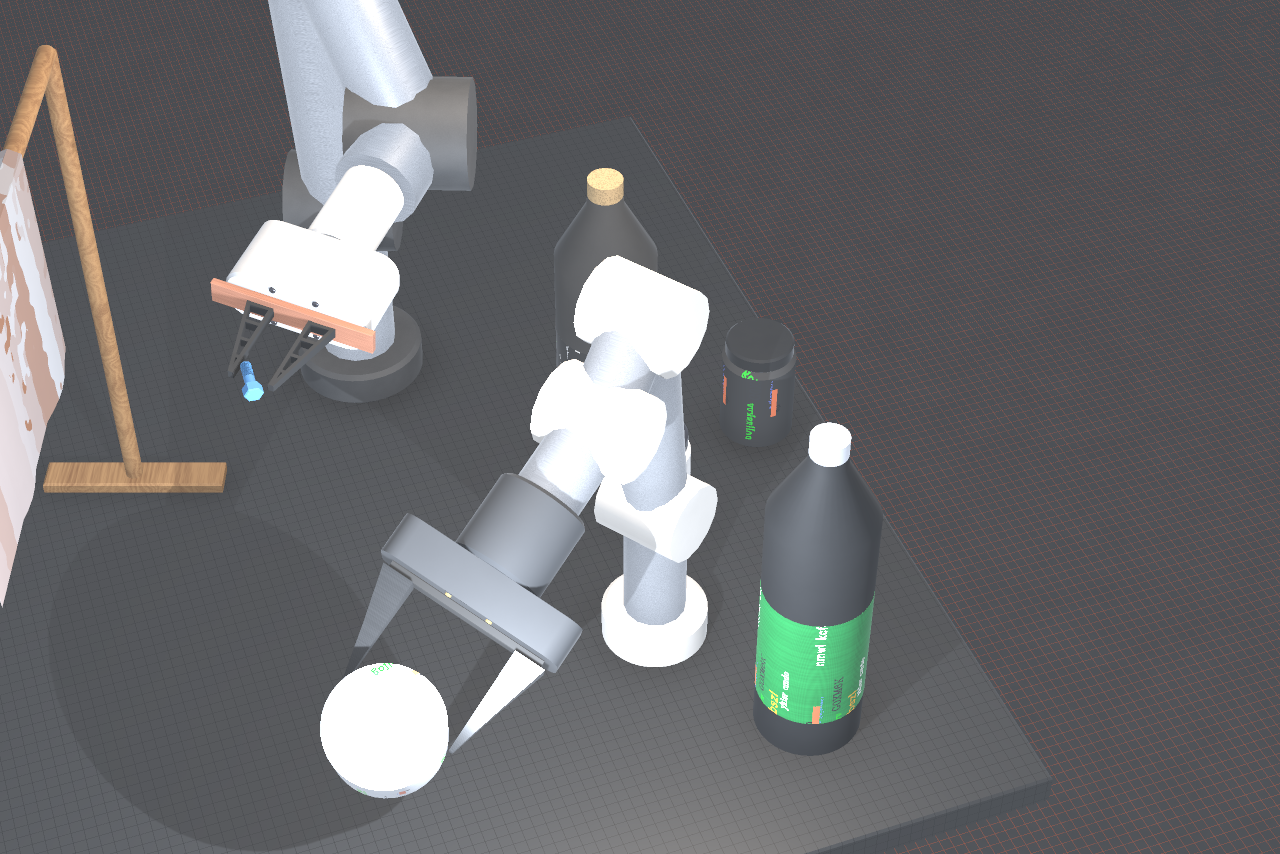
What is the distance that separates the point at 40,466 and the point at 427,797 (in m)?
0.530

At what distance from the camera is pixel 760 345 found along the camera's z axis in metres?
2.001

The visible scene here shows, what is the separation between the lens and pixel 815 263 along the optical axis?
3.554 m

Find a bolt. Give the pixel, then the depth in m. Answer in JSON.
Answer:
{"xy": [251, 385], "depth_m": 1.576}

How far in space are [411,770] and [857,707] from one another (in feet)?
1.420

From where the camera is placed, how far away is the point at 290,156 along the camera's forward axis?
1983 mm

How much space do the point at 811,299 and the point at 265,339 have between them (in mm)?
1467

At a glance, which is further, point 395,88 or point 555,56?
point 555,56

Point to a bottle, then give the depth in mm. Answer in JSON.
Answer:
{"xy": [816, 599], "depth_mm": 1674}

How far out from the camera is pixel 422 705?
1519 millimetres

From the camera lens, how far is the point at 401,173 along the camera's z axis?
1699mm

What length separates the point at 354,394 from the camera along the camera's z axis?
2.090 metres

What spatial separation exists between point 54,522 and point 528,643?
2.036ft

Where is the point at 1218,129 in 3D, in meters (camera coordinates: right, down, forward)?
(0.986, -0.507, 3.823)

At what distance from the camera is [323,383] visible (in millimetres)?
2092

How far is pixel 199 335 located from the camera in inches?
85.52

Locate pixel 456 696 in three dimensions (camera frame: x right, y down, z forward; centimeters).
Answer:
(-15.1, 22.1, 184.3)

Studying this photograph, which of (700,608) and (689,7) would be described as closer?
(700,608)

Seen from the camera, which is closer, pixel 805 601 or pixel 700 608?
pixel 805 601
